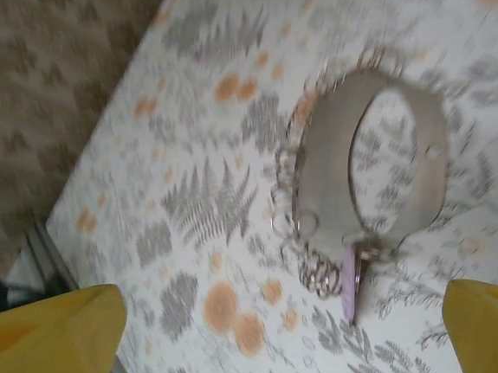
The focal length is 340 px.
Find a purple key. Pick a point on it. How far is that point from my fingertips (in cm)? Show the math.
Where the fingertips would meet: pixel (283, 298), depth ~ 9.3 cm
Purple key: pixel (349, 256), depth ~ 22.0 cm
Ahead = object depth - fingertip depth = 22.0 - 9.3 = 12.7 cm
Right of the fingertips ~ 4.4 cm
Down from the fingertips ~ 2.1 cm
Total distance = sqrt(ahead**2 + right**2 + down**2) = sqrt(12.7**2 + 4.4**2 + 2.1**2) = 13.6 cm
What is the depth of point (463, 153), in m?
0.21
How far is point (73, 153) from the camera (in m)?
0.69
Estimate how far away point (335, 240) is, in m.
0.25
